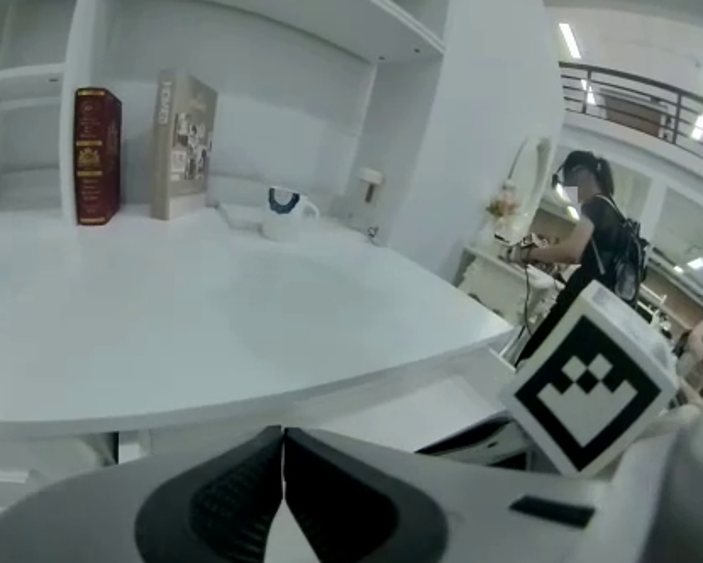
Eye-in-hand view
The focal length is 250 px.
[request] Is a red book visible? Yes or no?
[reply] Yes
[request] Where in the image can you see a mug?
[reply] (283, 204)
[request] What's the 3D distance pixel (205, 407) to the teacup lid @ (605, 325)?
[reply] This photo doesn't show any teacup lid.
[request] I need to know which of pixel (458, 278) and pixel (466, 306) is farther from the camera.
[reply] Pixel (458, 278)
